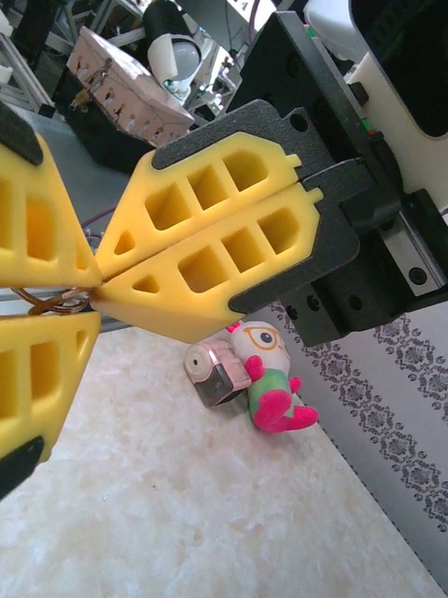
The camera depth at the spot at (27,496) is 306 millimeters.
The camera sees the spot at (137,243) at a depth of 95 millimeters.
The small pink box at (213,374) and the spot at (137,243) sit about 428 millimeters from each other.
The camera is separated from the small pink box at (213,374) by 506 millimeters.
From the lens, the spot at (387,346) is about 670 millimeters away.
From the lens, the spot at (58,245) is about 71 millimeters away.
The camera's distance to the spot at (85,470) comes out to 352 millimeters.
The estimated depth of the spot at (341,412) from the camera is 726 millimeters.
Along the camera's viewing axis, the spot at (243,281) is 95 millimeters out.
